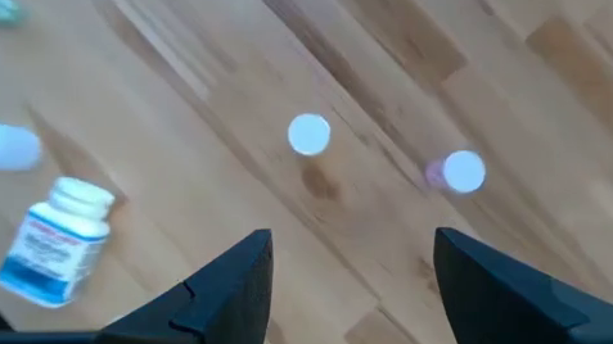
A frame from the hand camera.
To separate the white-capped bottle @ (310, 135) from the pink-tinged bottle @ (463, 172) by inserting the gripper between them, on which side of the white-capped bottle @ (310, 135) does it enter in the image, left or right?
right
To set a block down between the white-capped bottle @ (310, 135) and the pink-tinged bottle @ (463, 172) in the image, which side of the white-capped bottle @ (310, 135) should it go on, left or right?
right
